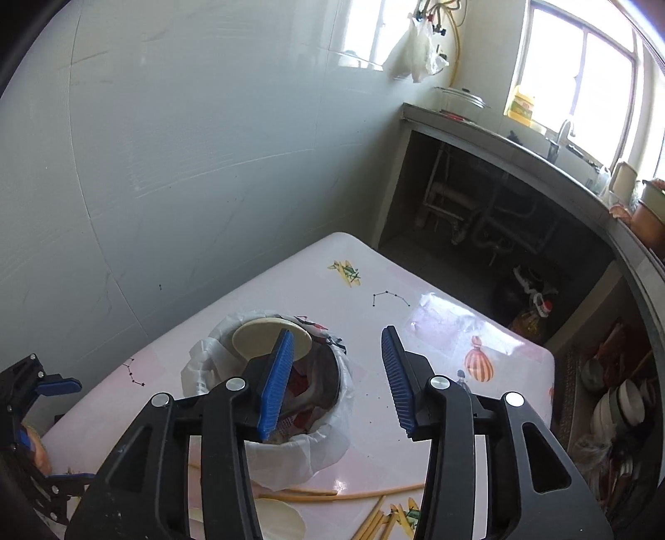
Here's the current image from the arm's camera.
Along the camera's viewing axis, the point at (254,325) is 16.8 centimeters out.
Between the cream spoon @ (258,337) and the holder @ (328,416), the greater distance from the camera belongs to the cream spoon.
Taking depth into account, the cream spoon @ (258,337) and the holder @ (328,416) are 7.4 centimeters apart.
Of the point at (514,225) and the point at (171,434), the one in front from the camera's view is the point at (171,434).
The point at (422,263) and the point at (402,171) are 52.0 centimeters apart.
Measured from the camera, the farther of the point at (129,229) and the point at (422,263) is the point at (422,263).
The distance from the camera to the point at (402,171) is 109.2 centimeters.
